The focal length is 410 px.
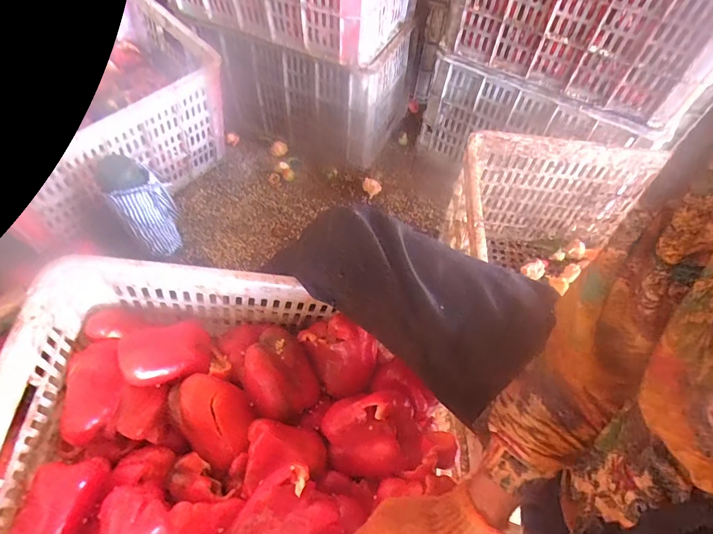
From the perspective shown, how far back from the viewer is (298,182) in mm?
1076

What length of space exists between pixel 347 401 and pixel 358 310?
4.98 inches

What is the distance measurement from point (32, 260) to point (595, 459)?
3.149 feet

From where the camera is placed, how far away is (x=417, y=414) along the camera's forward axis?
1.762 ft

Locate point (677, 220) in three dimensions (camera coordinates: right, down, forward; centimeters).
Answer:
(17.2, -2.5, 21.8)

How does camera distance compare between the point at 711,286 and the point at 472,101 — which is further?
the point at 472,101

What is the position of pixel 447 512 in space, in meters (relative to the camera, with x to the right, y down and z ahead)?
(0.075, 0.203, 0.335)

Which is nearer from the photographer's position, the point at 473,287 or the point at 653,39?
the point at 473,287

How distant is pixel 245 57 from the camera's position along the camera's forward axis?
3.059ft

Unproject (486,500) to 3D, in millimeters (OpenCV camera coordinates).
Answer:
(105, 189, 328)

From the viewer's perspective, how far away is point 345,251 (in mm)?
479

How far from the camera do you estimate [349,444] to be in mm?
496

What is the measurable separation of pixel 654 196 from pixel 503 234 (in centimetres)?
75.5

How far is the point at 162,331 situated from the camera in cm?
51.7

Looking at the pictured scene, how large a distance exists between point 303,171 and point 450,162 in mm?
390

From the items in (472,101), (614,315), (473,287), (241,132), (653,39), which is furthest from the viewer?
(241,132)

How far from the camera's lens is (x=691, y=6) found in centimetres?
61.8

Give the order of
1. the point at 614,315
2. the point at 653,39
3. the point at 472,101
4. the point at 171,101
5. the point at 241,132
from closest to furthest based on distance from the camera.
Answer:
the point at 614,315
the point at 653,39
the point at 171,101
the point at 472,101
the point at 241,132

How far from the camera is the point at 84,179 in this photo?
77.3cm

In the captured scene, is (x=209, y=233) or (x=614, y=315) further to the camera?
(x=209, y=233)

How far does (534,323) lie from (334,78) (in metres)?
0.675

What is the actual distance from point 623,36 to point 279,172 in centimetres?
77.5

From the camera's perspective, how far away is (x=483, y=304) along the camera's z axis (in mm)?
449
